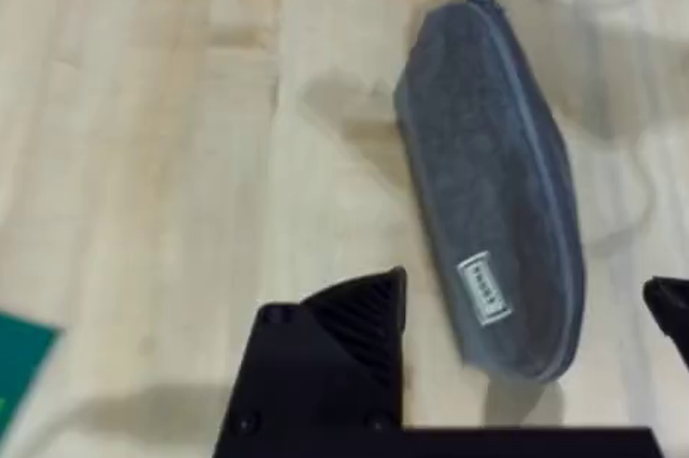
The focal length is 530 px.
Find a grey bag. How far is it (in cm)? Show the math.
Pixel: (487, 154)
Edge pixels: (447, 5), (547, 381)
Apparent size = sqrt((547 - 447)^2 + (381 - 5)^2) = 389 px
True size ≈ 21.4 cm
Depth = focal length * true size / apparent size = 530 * 21.4 / 389 = 29.2 cm
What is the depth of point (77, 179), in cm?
30.4
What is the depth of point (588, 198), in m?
0.370
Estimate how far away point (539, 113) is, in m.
0.270
